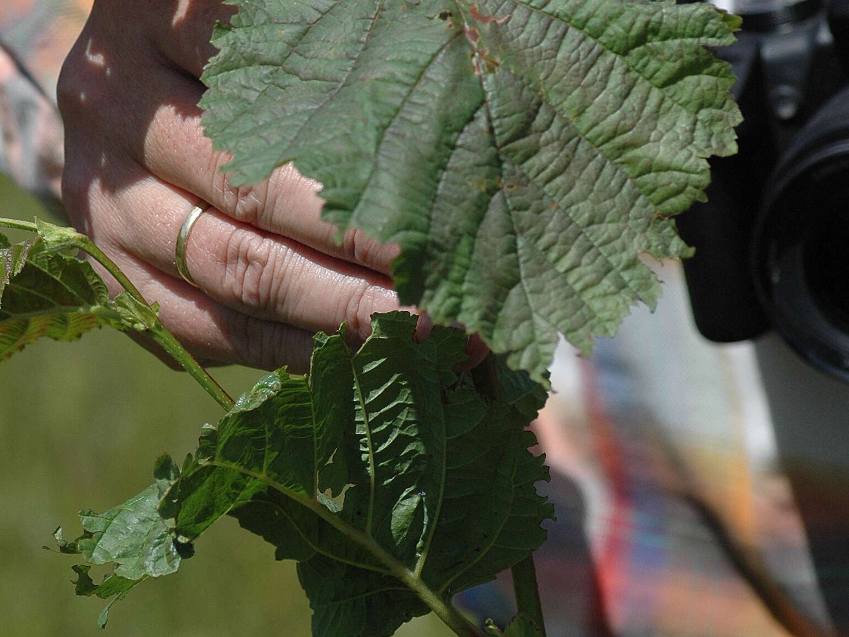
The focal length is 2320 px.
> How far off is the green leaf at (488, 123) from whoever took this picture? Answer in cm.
59.1
